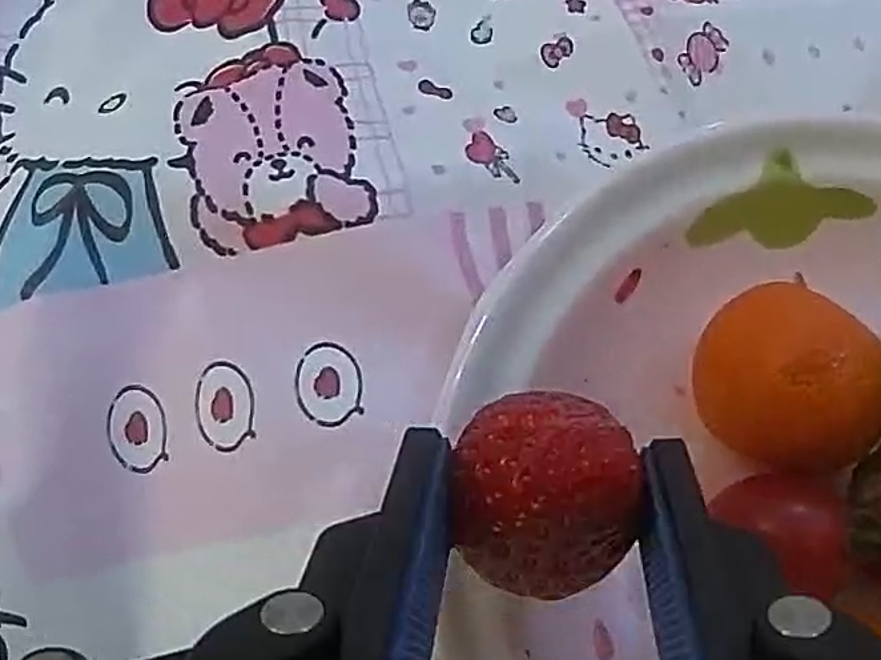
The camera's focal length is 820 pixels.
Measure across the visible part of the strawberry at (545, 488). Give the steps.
Real size ≈ 3.2 cm
Edges: (545, 391), (545, 598)
Apparent size = 598 - 391 = 207 px
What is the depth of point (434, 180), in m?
0.186
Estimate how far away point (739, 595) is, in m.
0.083
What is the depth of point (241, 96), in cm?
19.1
